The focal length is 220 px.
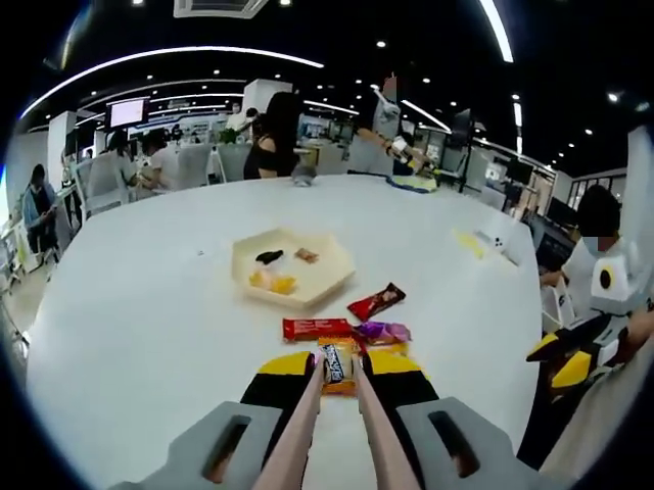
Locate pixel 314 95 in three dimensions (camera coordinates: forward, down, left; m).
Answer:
(4.530, -4.030, 0.490)

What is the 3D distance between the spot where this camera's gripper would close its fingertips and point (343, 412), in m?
0.12

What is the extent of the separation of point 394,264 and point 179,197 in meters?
0.79

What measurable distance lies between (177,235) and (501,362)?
2.284 ft

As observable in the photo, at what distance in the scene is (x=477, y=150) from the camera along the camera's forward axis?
419.3 cm

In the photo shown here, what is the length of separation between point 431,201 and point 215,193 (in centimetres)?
102.1

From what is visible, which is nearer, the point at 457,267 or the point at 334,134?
the point at 457,267

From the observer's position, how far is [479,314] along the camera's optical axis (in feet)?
1.04

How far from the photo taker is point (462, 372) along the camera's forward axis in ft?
0.71

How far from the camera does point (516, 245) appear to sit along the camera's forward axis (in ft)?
2.26

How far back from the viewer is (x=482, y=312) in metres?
0.32

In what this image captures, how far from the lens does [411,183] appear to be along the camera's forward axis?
4.419 feet

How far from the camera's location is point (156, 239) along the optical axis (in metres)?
0.40

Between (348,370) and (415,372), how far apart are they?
0.04 metres

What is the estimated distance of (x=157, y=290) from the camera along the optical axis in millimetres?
268

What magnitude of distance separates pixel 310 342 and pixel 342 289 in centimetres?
12.0

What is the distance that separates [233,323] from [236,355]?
2.07 inches

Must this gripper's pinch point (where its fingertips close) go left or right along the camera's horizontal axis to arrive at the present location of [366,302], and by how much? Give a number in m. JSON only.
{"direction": "right", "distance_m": 0.051}

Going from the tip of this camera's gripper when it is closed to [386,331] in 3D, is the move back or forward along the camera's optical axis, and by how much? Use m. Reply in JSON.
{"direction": "forward", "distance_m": 0.131}

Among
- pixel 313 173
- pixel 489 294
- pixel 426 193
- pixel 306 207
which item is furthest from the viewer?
pixel 426 193

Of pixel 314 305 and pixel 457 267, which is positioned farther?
pixel 457 267

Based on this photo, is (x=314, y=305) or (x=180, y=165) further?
(x=180, y=165)

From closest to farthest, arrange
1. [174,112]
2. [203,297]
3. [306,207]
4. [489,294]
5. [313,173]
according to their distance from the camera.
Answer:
[203,297], [489,294], [306,207], [313,173], [174,112]

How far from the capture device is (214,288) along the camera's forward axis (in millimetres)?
303

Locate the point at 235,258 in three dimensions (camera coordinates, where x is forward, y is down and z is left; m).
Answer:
(0.341, 0.012, 0.165)

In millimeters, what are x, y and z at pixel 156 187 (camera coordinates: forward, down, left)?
(1337, -549, 1509)

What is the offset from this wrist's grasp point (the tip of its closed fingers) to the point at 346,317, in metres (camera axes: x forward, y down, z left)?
(0.171, 0.043, -0.022)
